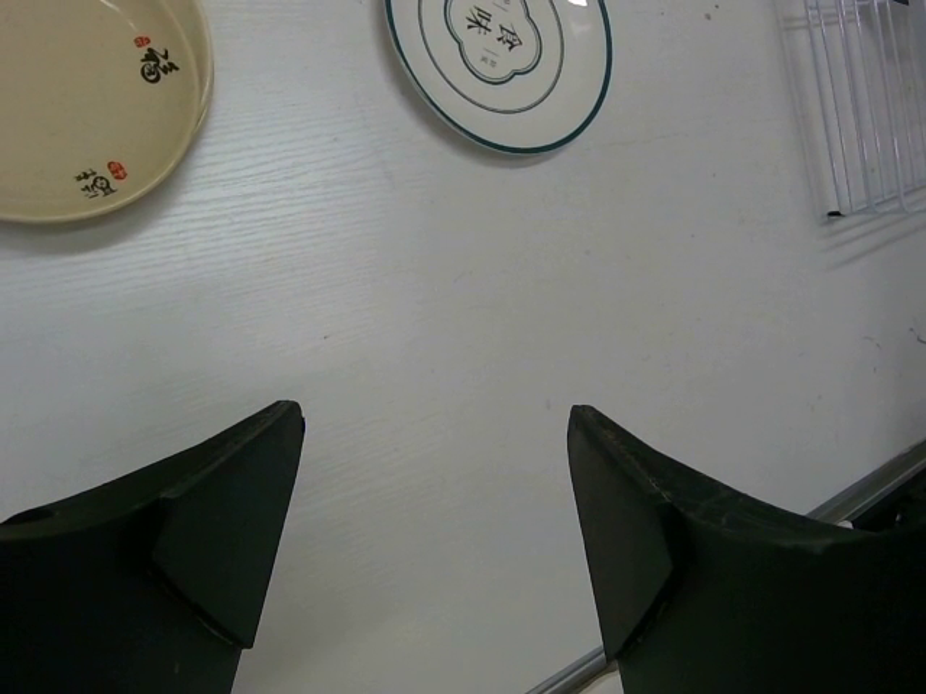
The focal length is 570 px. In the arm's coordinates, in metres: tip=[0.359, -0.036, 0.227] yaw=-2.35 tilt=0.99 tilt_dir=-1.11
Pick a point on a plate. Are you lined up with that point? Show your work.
Plate: at (512, 71)
Going straight down, the gripper lands at: (287, 389)
Offset right in the picture ≈ 0.152 m
Offset up in the picture ≈ 0.225 m
Picture right, in the arm's axes = (cos(yaw), sin(yaw)) = (cos(-2.35), sin(-2.35)) = (-0.703, -0.711)
Picture up, in the arm's axes = (-sin(yaw), cos(yaw)) = (0.711, -0.703)
Move = offset right × picture right + offset up × picture up = 0.152 × (-0.703, -0.711) + 0.225 × (0.711, -0.703) = (0.053, -0.266) m
Target = tip + move = (0.359, -0.036) + (0.053, -0.266) = (0.412, -0.302) m
Length of the move = √(0.053² + (-0.266)²) = 0.271 m
Lined up (within 0.02 m)? 0.271 ≥ 0.02, so no
